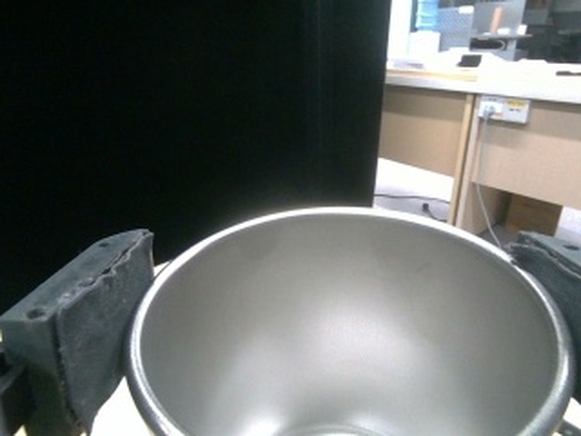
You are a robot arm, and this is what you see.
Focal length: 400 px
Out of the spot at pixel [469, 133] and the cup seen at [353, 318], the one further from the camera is the spot at pixel [469, 133].
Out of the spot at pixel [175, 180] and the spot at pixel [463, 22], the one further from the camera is the spot at pixel [463, 22].
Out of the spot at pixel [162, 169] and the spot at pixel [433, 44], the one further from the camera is the spot at pixel [433, 44].
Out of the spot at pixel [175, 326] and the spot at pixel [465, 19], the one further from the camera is the spot at pixel [465, 19].
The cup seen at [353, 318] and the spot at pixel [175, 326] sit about 0.06 meters from each other.
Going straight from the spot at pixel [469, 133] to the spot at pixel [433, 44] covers 3.87 meters.
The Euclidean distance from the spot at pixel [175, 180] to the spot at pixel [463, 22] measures 4.89 meters.
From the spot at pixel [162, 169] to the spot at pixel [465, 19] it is 4.91 meters.
